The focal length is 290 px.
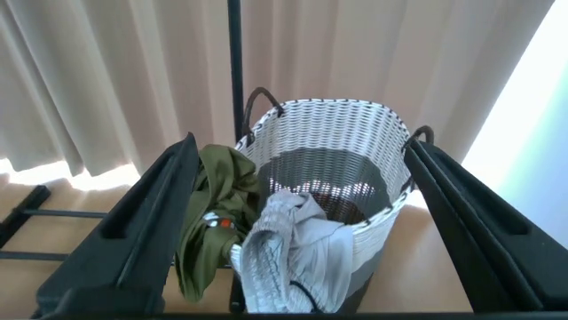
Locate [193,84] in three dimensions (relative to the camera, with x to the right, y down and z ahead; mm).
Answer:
(-279, -241, 887)

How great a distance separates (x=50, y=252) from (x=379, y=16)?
116.9 cm

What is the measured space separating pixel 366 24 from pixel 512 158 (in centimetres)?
53.3

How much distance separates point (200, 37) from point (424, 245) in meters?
0.93

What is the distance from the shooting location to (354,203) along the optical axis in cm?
81.6

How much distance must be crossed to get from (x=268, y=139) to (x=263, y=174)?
92 mm

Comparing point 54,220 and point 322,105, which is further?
point 54,220

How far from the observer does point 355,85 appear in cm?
89.8

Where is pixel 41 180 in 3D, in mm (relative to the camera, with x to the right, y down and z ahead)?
(-902, 66, 1053)

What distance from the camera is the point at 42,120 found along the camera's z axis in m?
0.95

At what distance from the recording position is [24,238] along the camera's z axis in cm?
88.2

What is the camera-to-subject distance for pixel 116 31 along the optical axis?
30.75 inches

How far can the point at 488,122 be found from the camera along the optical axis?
876mm

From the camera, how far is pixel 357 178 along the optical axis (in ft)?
2.62

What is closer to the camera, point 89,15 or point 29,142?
point 89,15

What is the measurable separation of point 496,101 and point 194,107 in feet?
3.02

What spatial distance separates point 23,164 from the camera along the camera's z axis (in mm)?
1055

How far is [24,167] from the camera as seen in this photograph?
1063 millimetres

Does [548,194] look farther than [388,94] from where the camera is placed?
No

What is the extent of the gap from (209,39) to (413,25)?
1.859 ft

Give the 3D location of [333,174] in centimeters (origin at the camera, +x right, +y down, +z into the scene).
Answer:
(14.2, 3.7, 83.9)
